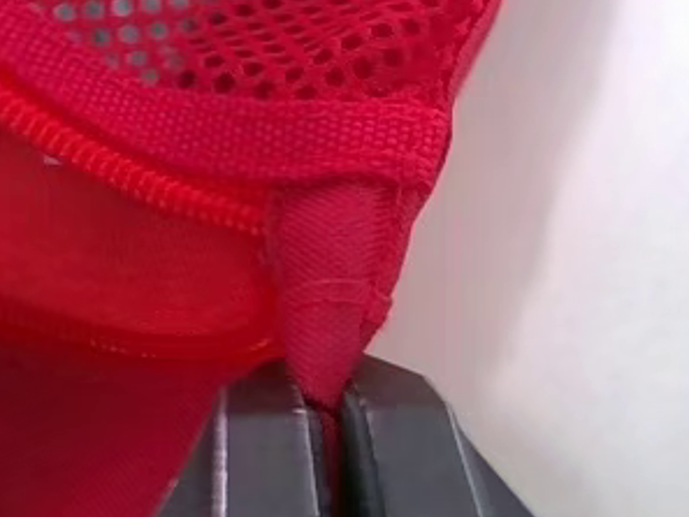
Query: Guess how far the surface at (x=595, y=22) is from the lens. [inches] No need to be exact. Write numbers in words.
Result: six inches
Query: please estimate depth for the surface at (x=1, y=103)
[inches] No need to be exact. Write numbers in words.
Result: four inches
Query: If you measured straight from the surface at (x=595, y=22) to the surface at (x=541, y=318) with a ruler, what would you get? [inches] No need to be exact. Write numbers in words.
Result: two inches
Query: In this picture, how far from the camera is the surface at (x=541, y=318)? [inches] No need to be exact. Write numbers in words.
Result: five inches
